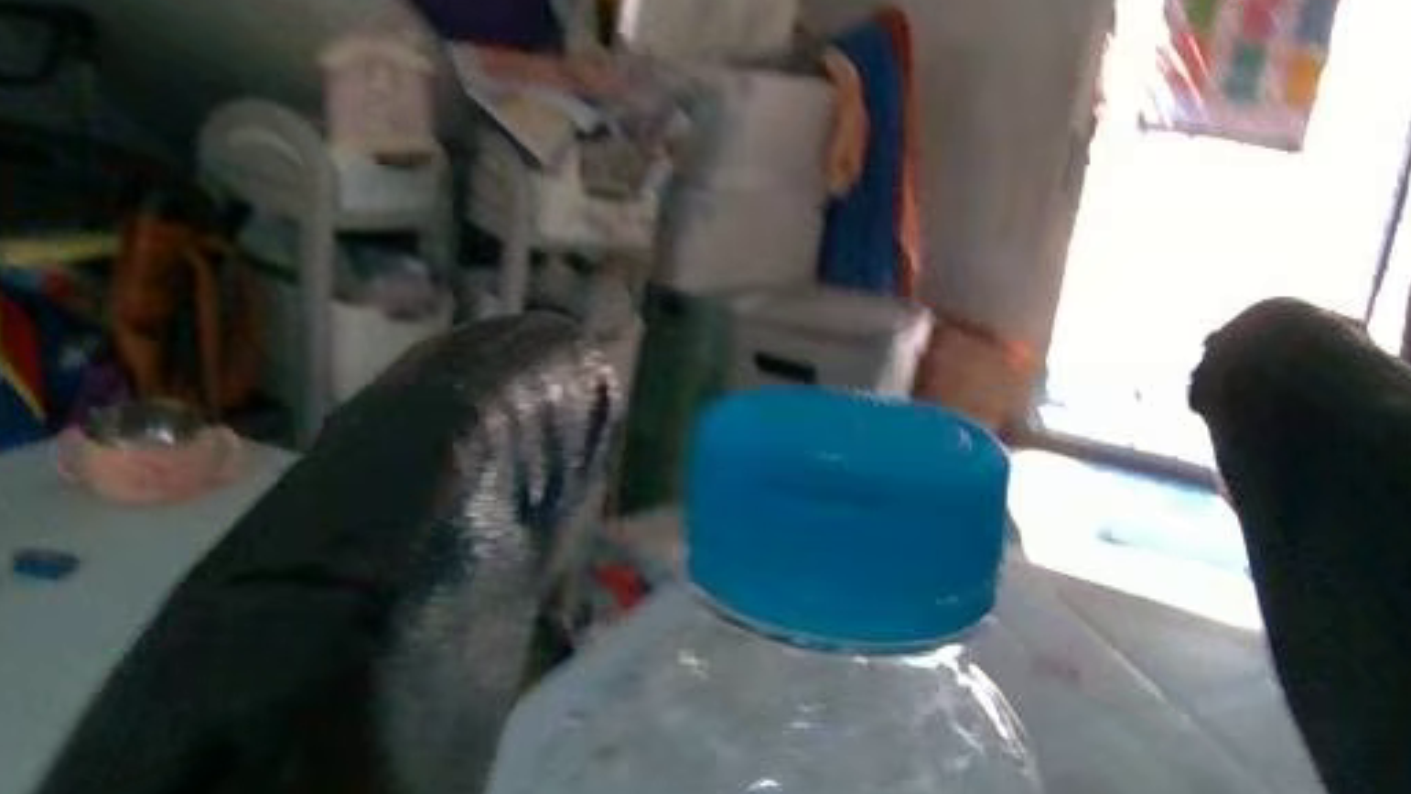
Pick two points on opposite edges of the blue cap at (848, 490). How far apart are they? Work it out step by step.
True size ~ 2.2 cm
Edges: (827, 643), (861, 398)
Apparent size = sqrt((861 - 827)**2 + (643 - 398)**2) = 247 px
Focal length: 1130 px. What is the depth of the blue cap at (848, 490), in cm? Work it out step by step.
Depth = focal length * true size / apparent size = 1130 * 2.2 / 247 = 10.1 cm
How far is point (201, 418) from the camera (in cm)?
102.0
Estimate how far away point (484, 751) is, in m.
0.07
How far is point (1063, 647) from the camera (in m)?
0.54
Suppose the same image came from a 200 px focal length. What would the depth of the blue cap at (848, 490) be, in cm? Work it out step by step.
Depth = focal length * true size / apparent size = 200 * 2.2 / 247 = 1.8 cm
